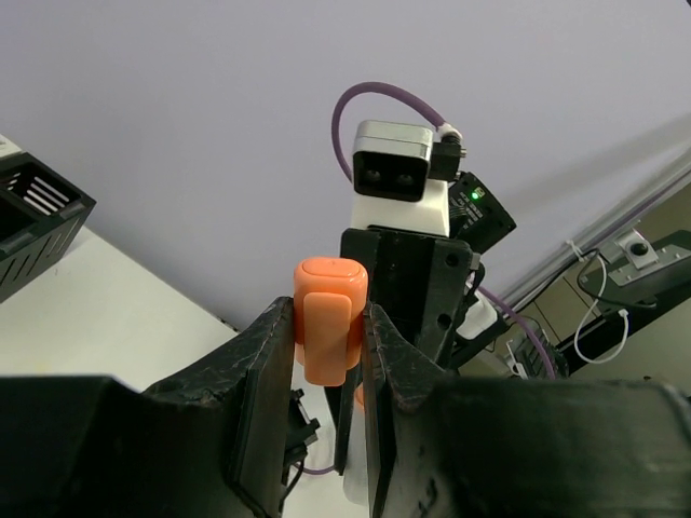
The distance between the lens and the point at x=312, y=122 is 68 cm.
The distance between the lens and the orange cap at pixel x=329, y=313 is 13 cm.
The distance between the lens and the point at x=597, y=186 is 71 cm.
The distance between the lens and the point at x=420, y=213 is 25 cm.
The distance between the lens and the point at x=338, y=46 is 63 cm.
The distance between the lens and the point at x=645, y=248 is 71 cm.
